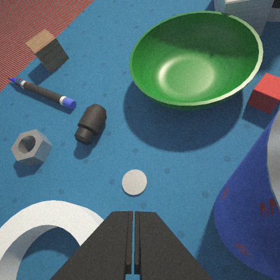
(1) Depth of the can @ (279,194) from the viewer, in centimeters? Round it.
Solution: 5 centimeters
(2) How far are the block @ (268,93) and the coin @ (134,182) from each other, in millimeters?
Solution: 134 millimeters
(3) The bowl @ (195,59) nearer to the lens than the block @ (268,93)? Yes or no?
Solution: no
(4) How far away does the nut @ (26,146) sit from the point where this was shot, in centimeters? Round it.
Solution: 21 centimeters
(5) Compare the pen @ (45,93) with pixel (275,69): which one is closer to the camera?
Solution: pixel (275,69)
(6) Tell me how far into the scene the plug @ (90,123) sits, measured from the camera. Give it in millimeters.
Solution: 190 millimeters
